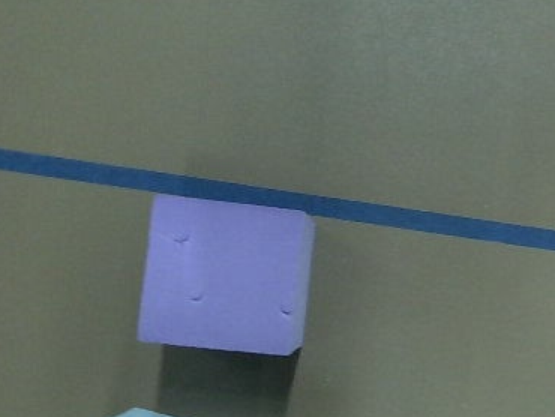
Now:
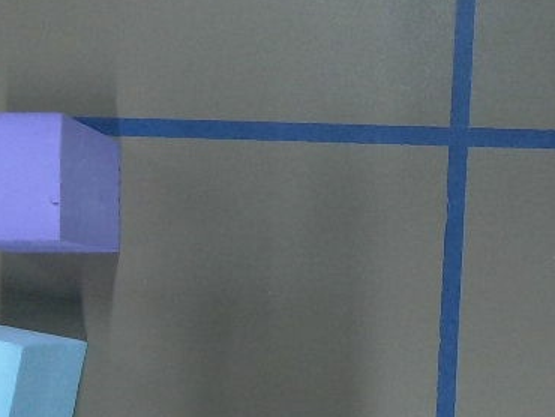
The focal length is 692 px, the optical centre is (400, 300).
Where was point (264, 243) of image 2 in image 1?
[464, 351]
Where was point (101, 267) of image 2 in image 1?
[282, 361]
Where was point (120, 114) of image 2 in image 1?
[318, 193]
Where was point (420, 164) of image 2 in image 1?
out of view
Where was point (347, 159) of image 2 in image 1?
out of view
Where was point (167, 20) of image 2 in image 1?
[380, 91]
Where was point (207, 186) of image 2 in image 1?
[408, 282]
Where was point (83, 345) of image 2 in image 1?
out of view
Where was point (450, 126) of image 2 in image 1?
out of view
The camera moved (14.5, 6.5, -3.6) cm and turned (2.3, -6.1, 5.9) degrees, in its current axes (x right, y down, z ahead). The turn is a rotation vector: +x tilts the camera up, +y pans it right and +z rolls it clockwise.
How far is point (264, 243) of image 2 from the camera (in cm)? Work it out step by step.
Match in image 1: (464, 351)
Lens distortion: small
With the camera's turn undone = (464, 351) rotated by (-2.3, 6.1, -5.9) degrees = (546, 369)
Parallax in x = 546 - 264 = 282 px
Pixels from centre = 546 - 400 = 146 px
Depth = (focal length * move right - pixels from centre * move ahead) / parallax = (692 * 14.5 - 146 * (-3.6)) / 282 = (10034 - (-525.6)) / 282 = 10559.6 / 282 = 37.4 cm
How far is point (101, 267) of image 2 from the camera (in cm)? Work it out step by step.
Match in image 1: (282, 361)
Lens distortion: small
With the camera's turn undone = (282, 361) rotated by (-2.3, 6.1, -5.9) degrees = (364, 396)
Parallax in x = 364 - 101 = 263 px
Pixels from centre = 364 - 400 = -36 px
Depth = (focal length * move right - pixels from centre * move ahead) / parallax = (692 * 14.5 - (-36) * (-3.6)) / 263 = (10034 - 129.6) / 263 = 9904.4 / 263 = 37.7 cm
